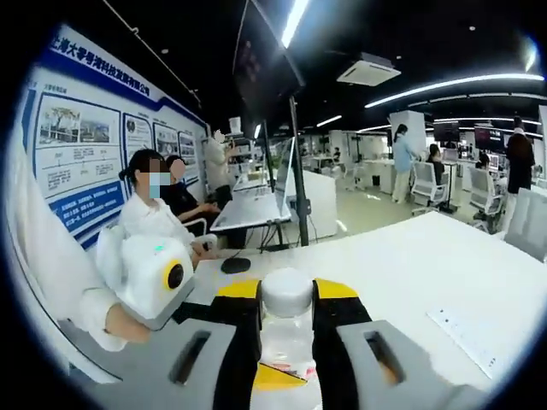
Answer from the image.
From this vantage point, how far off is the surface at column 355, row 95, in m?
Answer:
Depth: 3.870 m.
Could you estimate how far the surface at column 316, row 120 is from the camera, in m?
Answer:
Its depth is about 5.046 m.
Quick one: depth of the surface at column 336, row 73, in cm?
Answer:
Roughly 276.7 cm.
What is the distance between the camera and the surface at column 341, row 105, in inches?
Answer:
Roughly 179.8 in.
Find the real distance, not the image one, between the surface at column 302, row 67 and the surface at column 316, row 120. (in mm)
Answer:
They're about 2421 mm apart.
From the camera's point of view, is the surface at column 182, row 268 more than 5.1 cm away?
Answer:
yes
